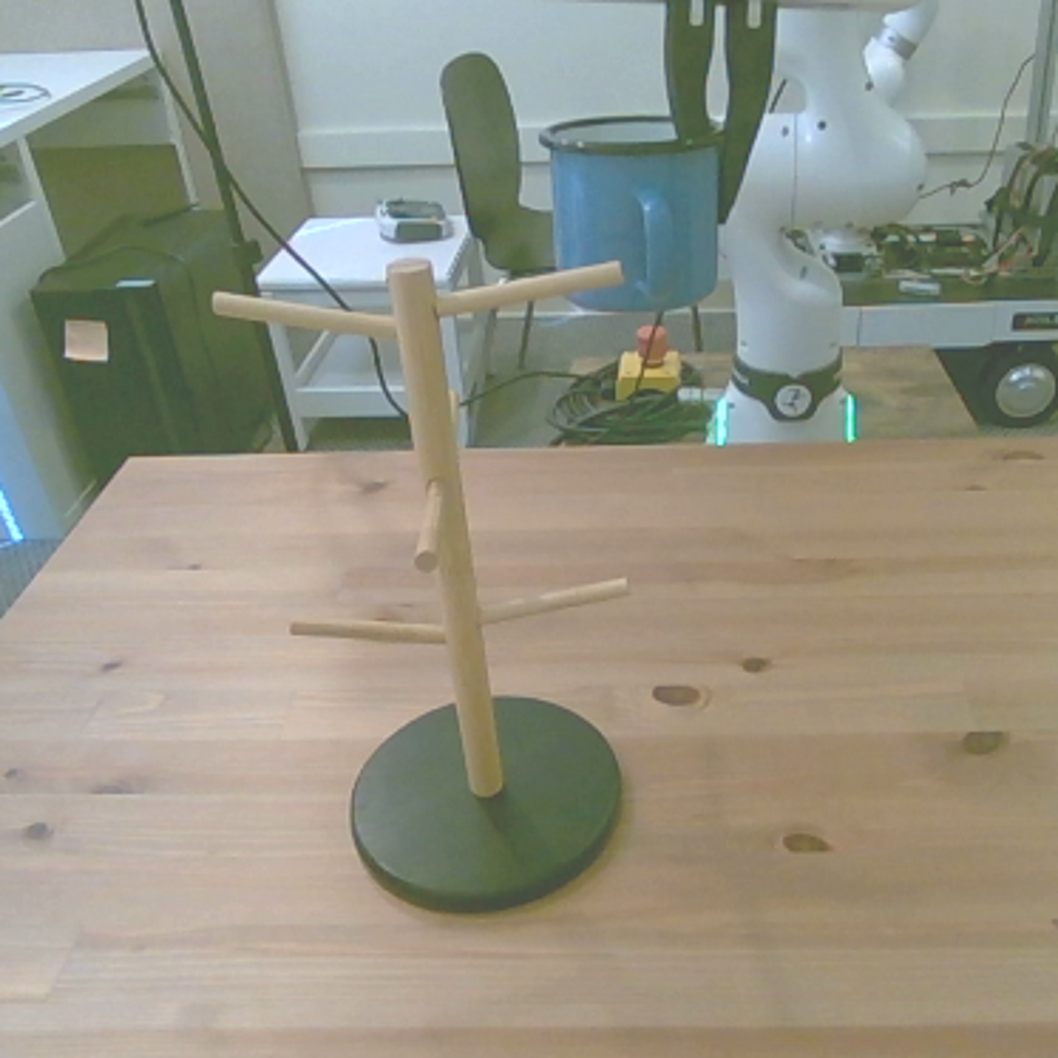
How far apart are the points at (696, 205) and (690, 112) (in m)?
0.044
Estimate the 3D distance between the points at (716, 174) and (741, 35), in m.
0.062
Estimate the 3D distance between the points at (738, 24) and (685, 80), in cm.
3.5
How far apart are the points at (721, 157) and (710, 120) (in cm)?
1.8
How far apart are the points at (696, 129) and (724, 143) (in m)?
0.015
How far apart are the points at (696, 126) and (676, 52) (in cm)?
3.4
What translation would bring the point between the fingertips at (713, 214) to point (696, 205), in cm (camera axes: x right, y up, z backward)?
-0.9, 0.3, 0.5
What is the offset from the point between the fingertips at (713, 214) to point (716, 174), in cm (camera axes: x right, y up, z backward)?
0.0, 1.5, 1.6
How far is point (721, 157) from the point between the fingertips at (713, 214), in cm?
2.8
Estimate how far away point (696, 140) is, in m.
0.530
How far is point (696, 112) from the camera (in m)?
0.526
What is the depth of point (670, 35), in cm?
51.9
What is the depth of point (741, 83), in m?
0.525
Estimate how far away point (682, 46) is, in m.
0.516
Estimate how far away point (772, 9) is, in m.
0.517
